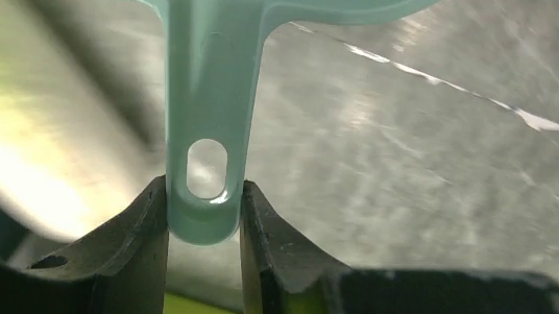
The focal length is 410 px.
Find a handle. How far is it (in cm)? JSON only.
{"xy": [213, 54], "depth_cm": 11.1}
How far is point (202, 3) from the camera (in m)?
0.107
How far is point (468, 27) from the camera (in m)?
0.179
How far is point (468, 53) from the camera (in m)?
0.185
